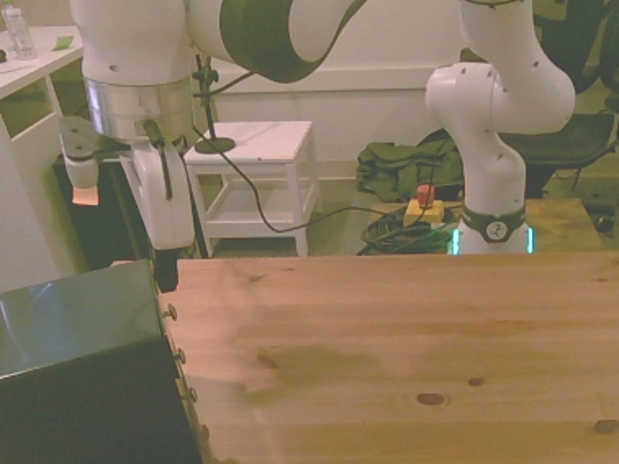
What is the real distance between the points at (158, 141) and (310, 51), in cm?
14.6
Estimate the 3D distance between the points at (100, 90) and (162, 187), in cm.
9.6
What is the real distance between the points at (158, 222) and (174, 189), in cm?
3.1
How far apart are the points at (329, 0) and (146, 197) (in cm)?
22.4
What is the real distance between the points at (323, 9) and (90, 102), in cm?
21.2
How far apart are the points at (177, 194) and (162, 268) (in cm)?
14.4
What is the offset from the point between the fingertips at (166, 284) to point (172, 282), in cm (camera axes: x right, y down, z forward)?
0.9, -0.2, -0.6
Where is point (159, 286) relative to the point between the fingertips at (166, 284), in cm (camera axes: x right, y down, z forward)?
-0.3, 0.2, -1.1
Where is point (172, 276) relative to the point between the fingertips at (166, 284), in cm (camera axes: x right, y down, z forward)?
1.1, -0.8, -1.2
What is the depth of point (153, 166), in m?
0.516
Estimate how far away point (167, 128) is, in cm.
54.9
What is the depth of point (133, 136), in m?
0.541
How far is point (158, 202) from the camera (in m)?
0.522
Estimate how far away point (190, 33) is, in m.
0.556
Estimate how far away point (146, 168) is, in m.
0.514
